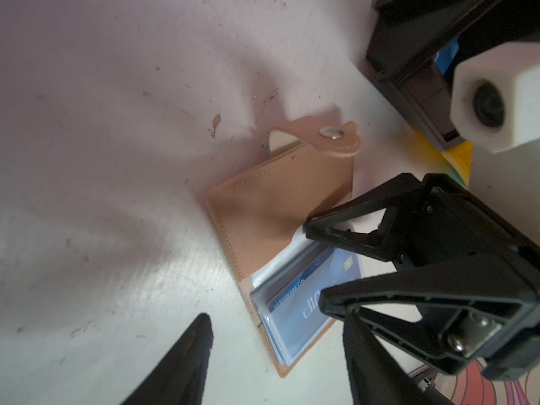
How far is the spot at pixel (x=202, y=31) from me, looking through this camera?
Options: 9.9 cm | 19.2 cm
9.9 cm
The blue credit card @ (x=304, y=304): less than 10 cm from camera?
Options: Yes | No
No
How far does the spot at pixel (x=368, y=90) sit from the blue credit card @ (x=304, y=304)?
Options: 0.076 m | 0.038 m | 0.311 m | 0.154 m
0.154 m
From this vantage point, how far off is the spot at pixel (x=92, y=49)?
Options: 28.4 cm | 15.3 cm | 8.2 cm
8.2 cm
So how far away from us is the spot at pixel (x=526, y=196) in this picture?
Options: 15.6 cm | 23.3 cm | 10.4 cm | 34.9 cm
10.4 cm
